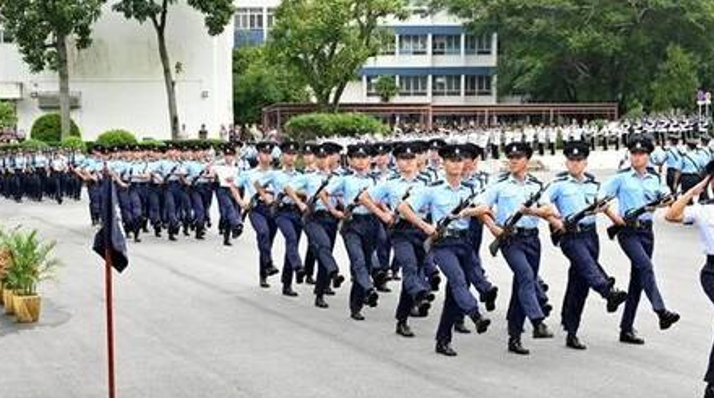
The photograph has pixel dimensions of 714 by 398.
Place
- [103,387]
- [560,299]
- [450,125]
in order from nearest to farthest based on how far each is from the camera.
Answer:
1. [103,387]
2. [560,299]
3. [450,125]

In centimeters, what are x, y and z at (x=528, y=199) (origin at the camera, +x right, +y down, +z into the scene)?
(164, 0, 1173)

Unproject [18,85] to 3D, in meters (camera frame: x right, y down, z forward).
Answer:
(-17.28, -5.80, 61.85)

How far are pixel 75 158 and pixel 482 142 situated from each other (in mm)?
19671

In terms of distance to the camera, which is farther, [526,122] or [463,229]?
[526,122]

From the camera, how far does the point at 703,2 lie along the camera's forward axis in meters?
61.7

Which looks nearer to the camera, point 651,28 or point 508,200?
point 508,200

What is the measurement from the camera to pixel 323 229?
14828mm

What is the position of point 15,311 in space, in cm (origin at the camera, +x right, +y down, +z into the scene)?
(-393, 129, 1393)

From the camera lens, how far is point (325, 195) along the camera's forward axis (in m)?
14.6

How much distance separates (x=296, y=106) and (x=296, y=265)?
4581cm

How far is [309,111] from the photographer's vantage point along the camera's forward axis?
202 feet

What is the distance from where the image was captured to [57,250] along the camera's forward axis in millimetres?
22214

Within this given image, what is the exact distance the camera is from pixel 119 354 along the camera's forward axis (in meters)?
11.7

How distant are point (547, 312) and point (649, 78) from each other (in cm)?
5529

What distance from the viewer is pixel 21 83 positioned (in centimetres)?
6213

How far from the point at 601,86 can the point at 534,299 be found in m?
58.8

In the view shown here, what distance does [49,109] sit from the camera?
62.2 m

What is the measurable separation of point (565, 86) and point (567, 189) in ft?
197

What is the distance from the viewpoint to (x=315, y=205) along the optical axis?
14796 millimetres

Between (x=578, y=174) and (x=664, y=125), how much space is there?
1702 inches

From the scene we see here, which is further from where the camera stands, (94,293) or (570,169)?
(94,293)

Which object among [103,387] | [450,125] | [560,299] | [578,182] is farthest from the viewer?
[450,125]
